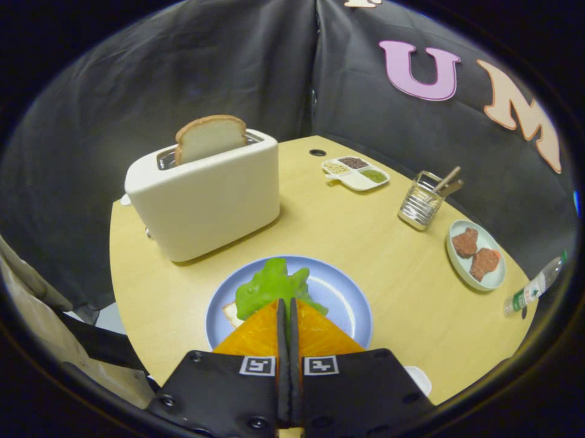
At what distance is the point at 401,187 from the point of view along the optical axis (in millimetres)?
486

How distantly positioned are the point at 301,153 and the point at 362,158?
0.203 metres

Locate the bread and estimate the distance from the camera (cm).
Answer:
(231, 314), 20.3 cm

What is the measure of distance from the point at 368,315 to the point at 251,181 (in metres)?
0.248

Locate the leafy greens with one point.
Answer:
(272, 285)

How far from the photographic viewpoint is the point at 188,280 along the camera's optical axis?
26.3cm

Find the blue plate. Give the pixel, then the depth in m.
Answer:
[343, 292], 0.244 m

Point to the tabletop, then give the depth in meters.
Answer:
[395, 267], 0.298 meters

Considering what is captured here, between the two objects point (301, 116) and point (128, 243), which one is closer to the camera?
point (128, 243)

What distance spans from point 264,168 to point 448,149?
604 mm

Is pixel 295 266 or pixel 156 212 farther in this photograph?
pixel 295 266

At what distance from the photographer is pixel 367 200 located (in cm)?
43.1

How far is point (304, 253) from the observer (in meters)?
0.319

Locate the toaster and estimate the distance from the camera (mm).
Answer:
[203, 194], 224 mm

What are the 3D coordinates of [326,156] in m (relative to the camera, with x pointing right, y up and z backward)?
(0.109, 0.230, -0.600)

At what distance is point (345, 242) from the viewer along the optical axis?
0.339 metres

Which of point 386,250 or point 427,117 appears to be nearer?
point 386,250

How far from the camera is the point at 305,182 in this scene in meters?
0.474

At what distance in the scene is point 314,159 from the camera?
0.580 m

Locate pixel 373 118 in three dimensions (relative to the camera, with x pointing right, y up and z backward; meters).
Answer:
(0.308, 0.440, -0.624)

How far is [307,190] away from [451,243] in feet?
1.117

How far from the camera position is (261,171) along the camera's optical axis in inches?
10.28
